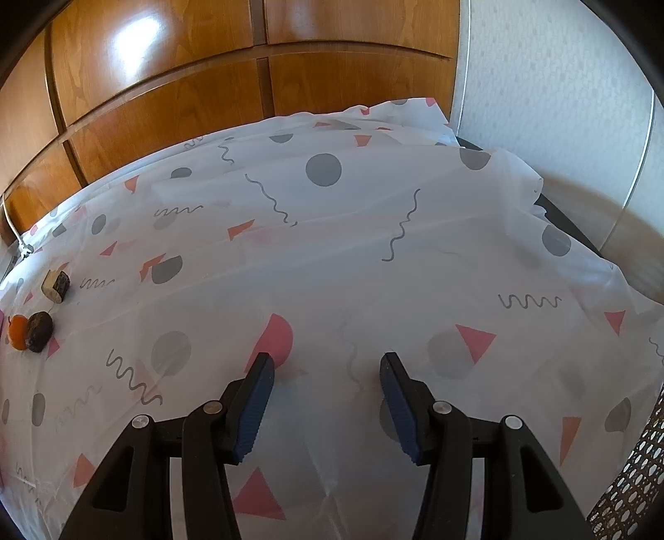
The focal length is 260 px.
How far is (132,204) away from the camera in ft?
0.800

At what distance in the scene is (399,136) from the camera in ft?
0.957

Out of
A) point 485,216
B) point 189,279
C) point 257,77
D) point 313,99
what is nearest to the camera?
point 189,279

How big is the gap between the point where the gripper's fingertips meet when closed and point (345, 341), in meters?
0.014

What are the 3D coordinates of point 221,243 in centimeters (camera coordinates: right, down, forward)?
(-8.3, -3.7, 19.1)

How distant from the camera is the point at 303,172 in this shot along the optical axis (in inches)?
8.08

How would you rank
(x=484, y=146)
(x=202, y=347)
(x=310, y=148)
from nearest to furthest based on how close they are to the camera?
(x=202, y=347) → (x=310, y=148) → (x=484, y=146)

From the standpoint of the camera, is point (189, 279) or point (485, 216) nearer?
point (189, 279)

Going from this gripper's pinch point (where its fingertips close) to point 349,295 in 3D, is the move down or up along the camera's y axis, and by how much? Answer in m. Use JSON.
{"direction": "up", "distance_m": 0.033}

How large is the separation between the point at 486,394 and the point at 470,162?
0.181 m

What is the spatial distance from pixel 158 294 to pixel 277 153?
7.92 inches

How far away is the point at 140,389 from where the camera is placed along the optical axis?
0.115 meters

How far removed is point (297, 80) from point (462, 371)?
44.9 centimetres

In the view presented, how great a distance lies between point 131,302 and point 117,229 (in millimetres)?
148

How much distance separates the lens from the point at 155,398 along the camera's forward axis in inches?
4.40

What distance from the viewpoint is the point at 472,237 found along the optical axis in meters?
0.181

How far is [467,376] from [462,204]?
0.148m

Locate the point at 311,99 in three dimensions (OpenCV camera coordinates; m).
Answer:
(-0.025, -0.322, 0.346)

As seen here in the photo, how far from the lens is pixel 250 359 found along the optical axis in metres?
0.129

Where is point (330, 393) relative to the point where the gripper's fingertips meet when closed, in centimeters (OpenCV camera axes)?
(0.2, 1.4, -1.3)

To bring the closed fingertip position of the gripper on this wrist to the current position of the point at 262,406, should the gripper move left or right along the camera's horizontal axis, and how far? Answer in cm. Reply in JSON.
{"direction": "left", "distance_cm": 2.7}

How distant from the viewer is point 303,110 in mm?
359

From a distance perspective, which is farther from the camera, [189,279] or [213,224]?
[213,224]

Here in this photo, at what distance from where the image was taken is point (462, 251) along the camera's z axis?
17.3cm

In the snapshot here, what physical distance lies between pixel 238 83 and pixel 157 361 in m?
0.406

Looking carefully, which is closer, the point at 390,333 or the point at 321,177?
the point at 390,333

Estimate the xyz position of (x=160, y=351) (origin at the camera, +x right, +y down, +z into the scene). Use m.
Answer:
(-0.102, 0.038, 0.132)
